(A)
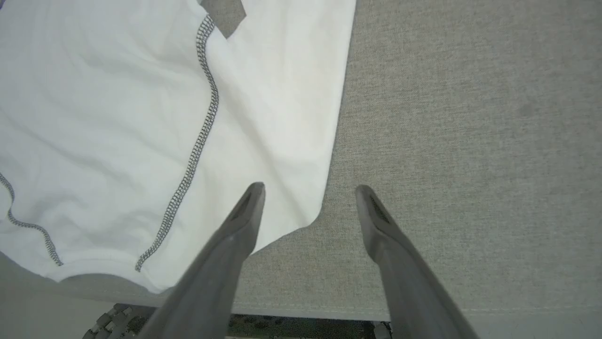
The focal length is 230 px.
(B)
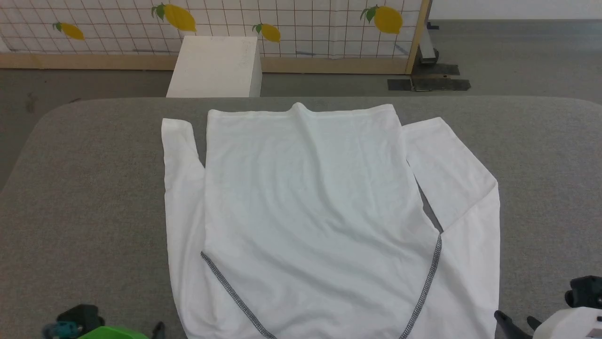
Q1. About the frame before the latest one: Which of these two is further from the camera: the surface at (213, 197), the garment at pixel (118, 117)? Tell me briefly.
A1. I think the garment at pixel (118, 117).

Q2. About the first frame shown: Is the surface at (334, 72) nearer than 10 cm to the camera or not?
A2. No.

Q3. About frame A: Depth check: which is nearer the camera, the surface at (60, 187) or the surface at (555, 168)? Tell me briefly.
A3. The surface at (555, 168), I think.

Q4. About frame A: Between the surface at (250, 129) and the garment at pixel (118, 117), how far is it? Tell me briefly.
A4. Roughly 11.7 cm in a straight line.

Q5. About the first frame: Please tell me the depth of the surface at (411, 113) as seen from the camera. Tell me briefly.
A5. That's 14.1 cm.

